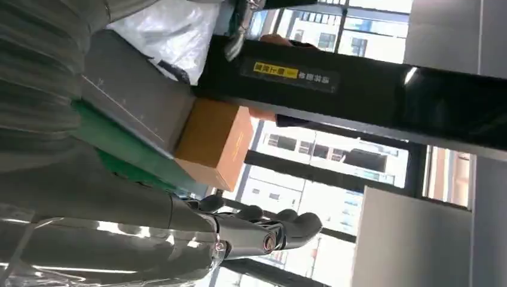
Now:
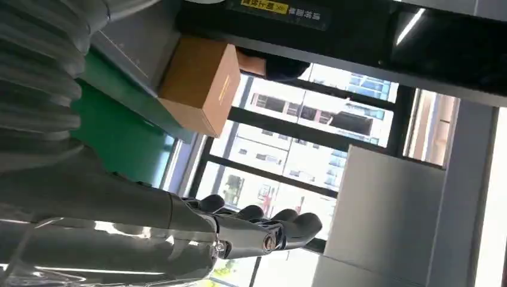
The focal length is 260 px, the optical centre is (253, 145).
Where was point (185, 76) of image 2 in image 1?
[199, 137]
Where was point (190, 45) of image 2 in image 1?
[204, 107]
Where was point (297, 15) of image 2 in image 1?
[307, 79]
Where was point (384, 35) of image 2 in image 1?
[393, 96]
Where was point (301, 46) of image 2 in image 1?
[312, 109]
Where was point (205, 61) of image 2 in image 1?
[219, 122]
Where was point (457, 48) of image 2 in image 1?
[469, 108]
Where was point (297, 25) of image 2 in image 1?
[307, 89]
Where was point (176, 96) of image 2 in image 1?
[191, 156]
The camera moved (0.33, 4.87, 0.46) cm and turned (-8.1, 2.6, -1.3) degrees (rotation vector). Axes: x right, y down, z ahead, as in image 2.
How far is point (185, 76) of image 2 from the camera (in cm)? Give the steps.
Match in image 1: (199, 137)
Lens distortion: small
Without the rotation = (199, 137) rotated by (8.1, -2.6, 1.3) degrees = (186, 98)
Shift in y = 98 - 76 = 22 px
Pixels from centre = 98 - 145 = -47 px
Depth = (focal length * move down - pixels from centre * move ahead) / shift = (260 * 4.87 - (-47) * 0.46) / 22 = (1266.2 - (-21.62)) / 22 = 1287.82 / 22 = 58.5 cm
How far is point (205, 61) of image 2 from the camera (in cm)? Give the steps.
Match in image 1: (219, 122)
Lens distortion: small
Without the rotation = (219, 122) rotated by (8.1, -2.6, 1.3) degrees = (207, 83)
Shift in y = 83 - 61 = 22 px
Pixels from centre = 83 - 145 = -62 px
Depth = (focal length * move down - pixels from centre * move ahead) / shift = (260 * 4.87 - (-62) * 0.46) / 22 = (1266.2 - (-28.52)) / 22 = 1294.72 / 22 = 58.9 cm
